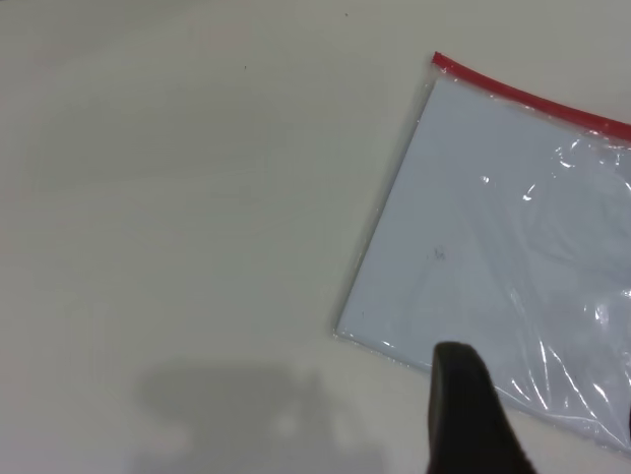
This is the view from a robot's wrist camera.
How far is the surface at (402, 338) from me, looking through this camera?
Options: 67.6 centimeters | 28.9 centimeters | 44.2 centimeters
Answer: 44.2 centimeters
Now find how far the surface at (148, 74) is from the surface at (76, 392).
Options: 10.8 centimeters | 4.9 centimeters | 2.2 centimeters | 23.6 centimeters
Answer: 23.6 centimeters
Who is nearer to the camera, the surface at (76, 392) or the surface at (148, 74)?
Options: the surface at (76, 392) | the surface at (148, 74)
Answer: the surface at (76, 392)
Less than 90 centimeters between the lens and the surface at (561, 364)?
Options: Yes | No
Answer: Yes
